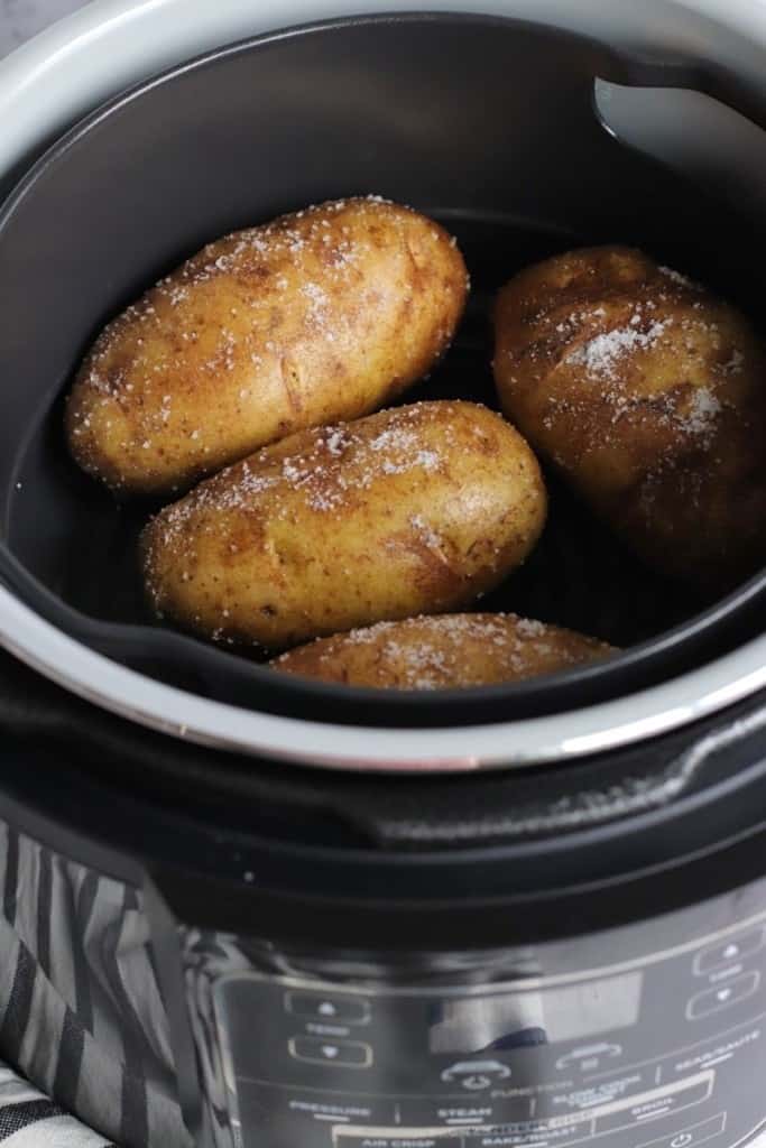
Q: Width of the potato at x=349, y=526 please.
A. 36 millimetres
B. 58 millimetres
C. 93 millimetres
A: B
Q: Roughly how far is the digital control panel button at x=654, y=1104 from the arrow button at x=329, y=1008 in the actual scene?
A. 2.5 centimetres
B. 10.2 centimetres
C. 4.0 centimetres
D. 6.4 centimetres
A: B
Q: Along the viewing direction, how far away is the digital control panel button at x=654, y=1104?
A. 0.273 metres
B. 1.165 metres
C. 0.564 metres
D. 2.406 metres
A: C
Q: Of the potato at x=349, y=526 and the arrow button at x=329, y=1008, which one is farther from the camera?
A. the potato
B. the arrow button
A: A
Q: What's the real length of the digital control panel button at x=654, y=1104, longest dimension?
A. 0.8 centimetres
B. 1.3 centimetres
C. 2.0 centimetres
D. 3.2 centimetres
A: D
